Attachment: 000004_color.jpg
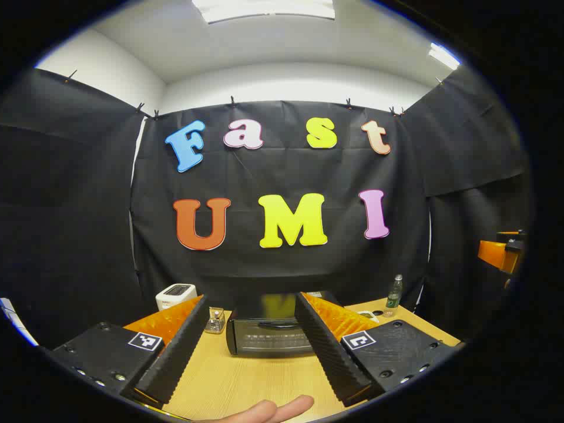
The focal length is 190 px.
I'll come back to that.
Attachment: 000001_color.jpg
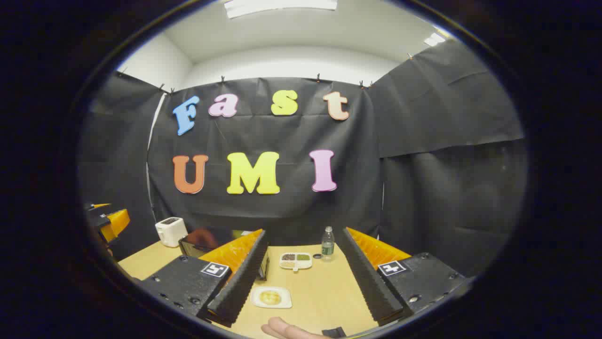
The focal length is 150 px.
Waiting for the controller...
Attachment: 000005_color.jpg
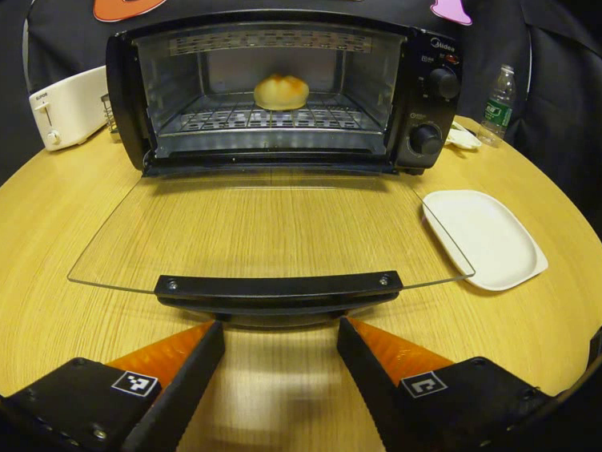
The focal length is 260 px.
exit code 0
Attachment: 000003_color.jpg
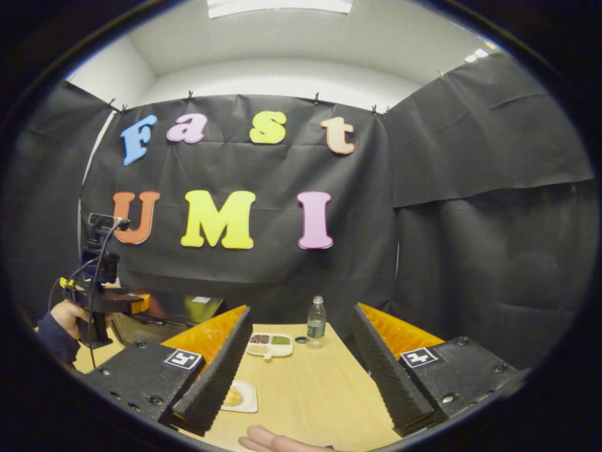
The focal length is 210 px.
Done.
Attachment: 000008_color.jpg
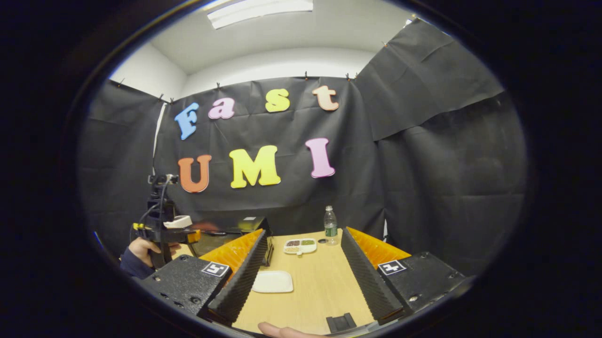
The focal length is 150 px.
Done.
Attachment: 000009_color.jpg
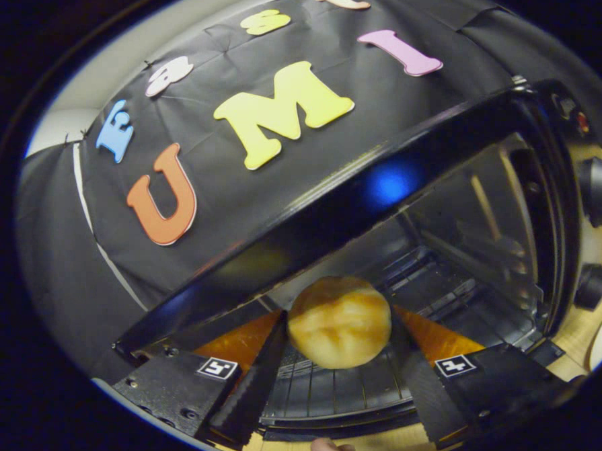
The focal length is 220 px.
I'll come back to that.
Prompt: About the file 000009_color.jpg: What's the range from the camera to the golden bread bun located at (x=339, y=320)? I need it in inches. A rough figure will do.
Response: 4

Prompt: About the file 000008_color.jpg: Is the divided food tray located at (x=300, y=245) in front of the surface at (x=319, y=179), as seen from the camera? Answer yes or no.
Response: yes

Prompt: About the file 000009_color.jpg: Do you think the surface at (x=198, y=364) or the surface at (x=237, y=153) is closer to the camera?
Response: surface at (x=198, y=364)

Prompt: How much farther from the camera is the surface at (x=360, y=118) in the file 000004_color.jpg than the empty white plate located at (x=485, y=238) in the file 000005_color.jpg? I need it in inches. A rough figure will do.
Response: 32

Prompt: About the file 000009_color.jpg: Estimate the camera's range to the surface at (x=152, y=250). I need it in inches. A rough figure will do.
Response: 26

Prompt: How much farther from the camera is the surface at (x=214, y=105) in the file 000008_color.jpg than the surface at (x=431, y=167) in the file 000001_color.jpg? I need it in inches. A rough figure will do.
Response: 18

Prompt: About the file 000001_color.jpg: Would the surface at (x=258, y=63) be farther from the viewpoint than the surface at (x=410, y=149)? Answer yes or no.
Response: yes

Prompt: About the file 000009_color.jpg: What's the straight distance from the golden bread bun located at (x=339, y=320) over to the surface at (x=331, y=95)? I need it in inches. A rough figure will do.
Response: 24

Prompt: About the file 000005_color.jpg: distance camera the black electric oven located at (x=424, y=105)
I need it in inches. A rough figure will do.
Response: 7

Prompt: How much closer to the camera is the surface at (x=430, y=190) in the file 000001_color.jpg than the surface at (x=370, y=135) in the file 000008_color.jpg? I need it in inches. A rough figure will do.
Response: 19

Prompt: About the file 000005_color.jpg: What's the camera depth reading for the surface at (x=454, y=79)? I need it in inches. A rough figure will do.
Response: 6

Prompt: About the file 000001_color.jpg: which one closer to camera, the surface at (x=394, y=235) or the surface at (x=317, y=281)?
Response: surface at (x=317, y=281)

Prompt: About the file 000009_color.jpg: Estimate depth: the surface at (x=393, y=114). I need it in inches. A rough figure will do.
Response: 19

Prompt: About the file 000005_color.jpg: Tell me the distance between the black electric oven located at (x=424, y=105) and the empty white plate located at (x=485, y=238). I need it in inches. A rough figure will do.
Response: 6

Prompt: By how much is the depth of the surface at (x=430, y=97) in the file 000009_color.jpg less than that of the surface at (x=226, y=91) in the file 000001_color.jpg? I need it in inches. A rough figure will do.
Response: 20

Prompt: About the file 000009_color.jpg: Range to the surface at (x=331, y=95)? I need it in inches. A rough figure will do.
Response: 20

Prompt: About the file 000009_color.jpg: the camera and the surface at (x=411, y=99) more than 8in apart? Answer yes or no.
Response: yes

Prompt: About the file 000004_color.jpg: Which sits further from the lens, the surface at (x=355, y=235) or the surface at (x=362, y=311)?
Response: surface at (x=355, y=235)

